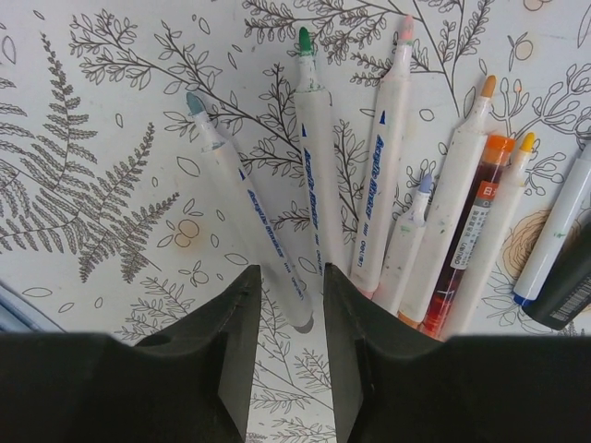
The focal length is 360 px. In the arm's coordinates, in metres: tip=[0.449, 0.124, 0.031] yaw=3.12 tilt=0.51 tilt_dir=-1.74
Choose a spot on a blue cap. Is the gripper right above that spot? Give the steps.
Blue cap: at (524, 302)
Where the gripper would land: (290, 259)
Gap right in the picture ≈ 0.113 m
Gap up in the picture ≈ -0.026 m
Picture right, in the arm's axes = (cos(yaw), sin(yaw)) = (cos(3.12), sin(3.12)) = (-1.000, 0.022)
Picture up, in the arm's axes = (-sin(yaw), cos(yaw)) = (-0.022, -1.000)
Move = gap right × picture right + gap up × picture up = 0.113 × (-1.000, 0.022) + (-0.026) × (-0.022, -1.000) = (-0.112, 0.028) m
Goal = tip + move = (0.449, 0.124) + (-0.112, 0.028) = (0.337, 0.152) m
Length of the move = √((-0.112)² + 0.028²) = 0.115 m
Lined up (within 0.02 m)? 0.115 ≥ 0.02, so no
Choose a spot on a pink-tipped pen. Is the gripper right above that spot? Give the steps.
Pink-tipped pen: at (409, 23)
Where the gripper would land: (290, 259)
Gap right in the picture ≈ 0.041 m
Gap up in the picture ≈ 0.092 m
Picture right, in the arm's axes = (cos(yaw), sin(yaw)) = (cos(3.12), sin(3.12)) = (-1.000, 0.022)
Picture up, in the arm's axes = (-sin(yaw), cos(yaw)) = (-0.022, -1.000)
Move = gap right × picture right + gap up × picture up = 0.041 × (-1.000, 0.022) + 0.092 × (-0.022, -1.000) = (-0.043, -0.091) m
Goal = tip + move = (0.449, 0.124) + (-0.043, -0.091) = (0.406, 0.033) m
Length of the move = √((-0.043)² + (-0.091)²) = 0.101 m
Lined up (within 0.02 m)? 0.101 ≥ 0.02, so no
